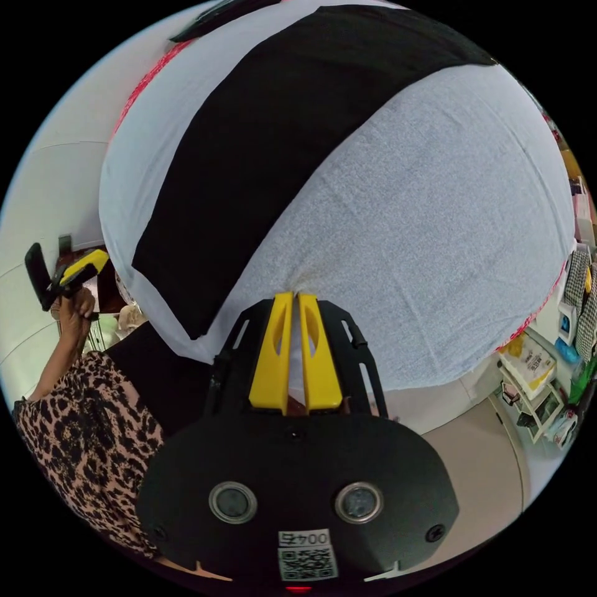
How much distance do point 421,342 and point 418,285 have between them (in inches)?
3.17

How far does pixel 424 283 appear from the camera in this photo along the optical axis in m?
0.173

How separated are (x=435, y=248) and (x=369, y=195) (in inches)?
3.76

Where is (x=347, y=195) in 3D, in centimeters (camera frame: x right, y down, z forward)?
(5.5, -11.8, 16.4)

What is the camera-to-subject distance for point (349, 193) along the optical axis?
0.162 metres

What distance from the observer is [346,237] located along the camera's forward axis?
181 millimetres

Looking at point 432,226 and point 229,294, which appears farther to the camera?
point 229,294

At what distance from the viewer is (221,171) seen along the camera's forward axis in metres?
0.181

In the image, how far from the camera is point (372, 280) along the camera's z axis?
19.1 cm

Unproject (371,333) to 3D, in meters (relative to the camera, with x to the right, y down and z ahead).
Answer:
(0.098, 0.038, 0.214)

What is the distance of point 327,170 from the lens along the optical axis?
157 mm

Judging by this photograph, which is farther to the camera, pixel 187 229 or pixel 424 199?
pixel 187 229

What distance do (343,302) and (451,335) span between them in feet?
0.534

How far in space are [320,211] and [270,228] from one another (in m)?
0.063

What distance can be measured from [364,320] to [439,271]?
113mm

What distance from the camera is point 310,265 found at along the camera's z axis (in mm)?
204

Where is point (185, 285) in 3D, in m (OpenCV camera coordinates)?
(-0.197, -0.032, 0.265)

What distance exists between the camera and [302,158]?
15.5 cm

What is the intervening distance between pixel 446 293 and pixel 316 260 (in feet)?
0.557

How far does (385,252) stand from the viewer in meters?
0.175

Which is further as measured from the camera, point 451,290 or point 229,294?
point 229,294
